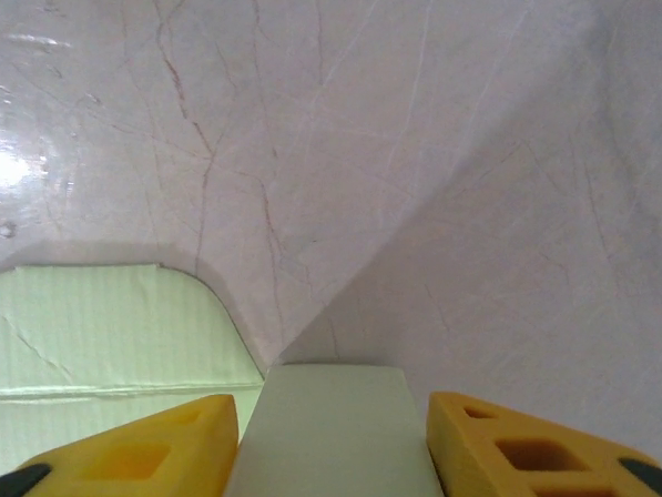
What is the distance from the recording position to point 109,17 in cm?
11.4

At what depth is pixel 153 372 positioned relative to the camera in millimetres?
129

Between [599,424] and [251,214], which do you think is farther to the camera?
[599,424]

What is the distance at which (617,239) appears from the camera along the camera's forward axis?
137 mm

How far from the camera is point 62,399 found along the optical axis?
12.8cm

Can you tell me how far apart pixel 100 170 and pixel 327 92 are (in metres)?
0.067

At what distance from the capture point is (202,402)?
3.36 inches

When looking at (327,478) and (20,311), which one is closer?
(327,478)

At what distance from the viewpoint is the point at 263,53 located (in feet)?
0.389

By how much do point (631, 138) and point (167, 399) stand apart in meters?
0.162

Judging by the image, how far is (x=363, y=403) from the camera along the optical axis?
0.349 ft

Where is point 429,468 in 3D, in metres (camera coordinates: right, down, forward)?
(0.019, 0.042, 0.081)

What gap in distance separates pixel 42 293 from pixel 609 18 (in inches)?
7.13

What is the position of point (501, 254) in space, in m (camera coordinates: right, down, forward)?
(0.052, 0.002, 0.134)

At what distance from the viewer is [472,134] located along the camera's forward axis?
0.419 ft

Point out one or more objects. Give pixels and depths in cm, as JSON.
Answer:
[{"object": "paper box", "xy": [329, 430], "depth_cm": 9.2}]

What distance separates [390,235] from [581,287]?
0.064 metres
